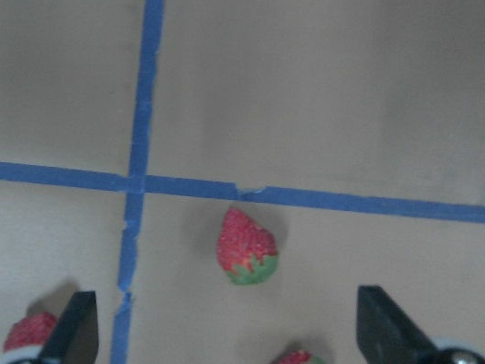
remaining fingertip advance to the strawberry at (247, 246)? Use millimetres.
roughly 50 millimetres
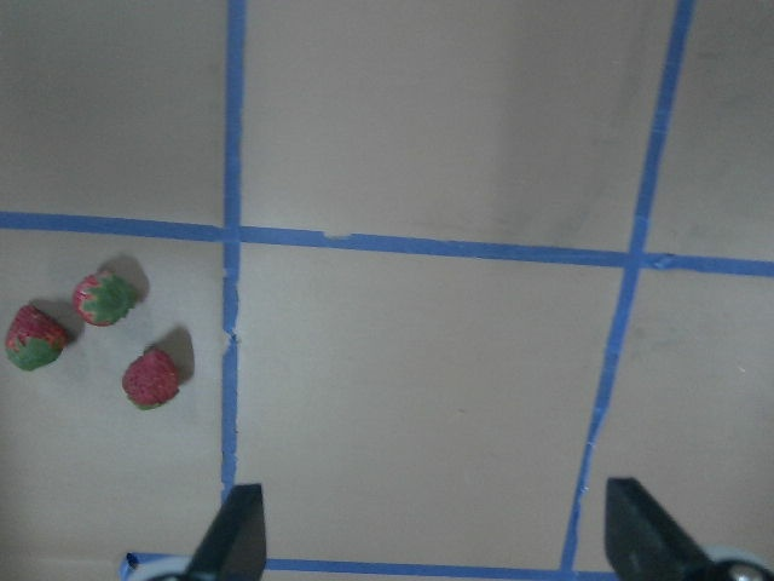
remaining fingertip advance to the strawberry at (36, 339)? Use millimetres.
roughly 158 millimetres
